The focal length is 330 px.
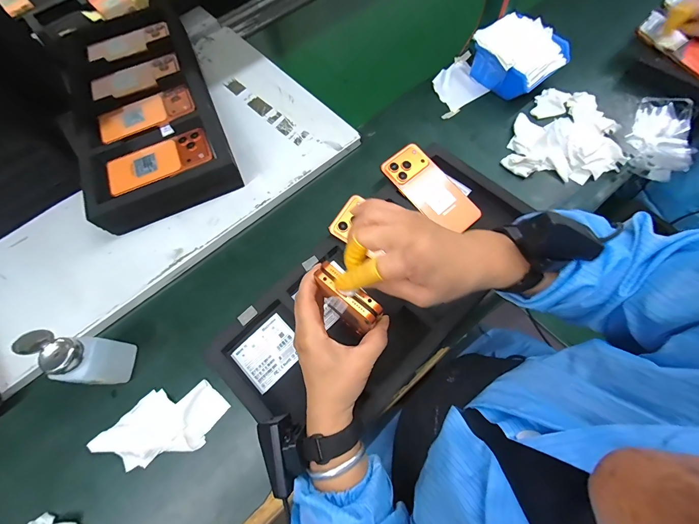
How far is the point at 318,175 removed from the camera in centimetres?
55.4

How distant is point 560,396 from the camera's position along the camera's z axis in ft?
0.881

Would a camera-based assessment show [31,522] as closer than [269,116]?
Yes

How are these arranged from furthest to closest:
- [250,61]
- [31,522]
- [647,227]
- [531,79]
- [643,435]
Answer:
[250,61]
[531,79]
[31,522]
[647,227]
[643,435]

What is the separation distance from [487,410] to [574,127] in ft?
1.748

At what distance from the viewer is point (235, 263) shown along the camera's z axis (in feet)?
1.635

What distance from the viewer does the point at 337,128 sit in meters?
0.586

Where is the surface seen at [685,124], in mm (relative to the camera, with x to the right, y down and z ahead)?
(579, -236, 562)

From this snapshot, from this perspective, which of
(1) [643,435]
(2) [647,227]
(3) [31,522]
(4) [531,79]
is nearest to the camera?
(1) [643,435]

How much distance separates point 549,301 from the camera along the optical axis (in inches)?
12.24

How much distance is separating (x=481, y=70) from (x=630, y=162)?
0.302m

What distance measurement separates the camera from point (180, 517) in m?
0.388

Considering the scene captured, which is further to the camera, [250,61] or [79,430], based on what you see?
[250,61]

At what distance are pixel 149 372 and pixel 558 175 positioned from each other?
707 millimetres

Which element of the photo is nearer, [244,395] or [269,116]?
[244,395]

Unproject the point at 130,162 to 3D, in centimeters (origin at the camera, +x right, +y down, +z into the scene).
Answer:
(-34.9, -15.9, 51.9)

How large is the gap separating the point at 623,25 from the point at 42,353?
1216 mm

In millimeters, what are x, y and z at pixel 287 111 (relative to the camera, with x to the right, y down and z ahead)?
(-117, -284, 614)

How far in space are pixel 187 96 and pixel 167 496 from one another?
1.971 ft

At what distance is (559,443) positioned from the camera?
0.230 m

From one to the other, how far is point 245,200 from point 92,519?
0.458m

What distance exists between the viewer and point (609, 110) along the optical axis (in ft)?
1.915

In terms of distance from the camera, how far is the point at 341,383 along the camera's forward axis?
31.2cm
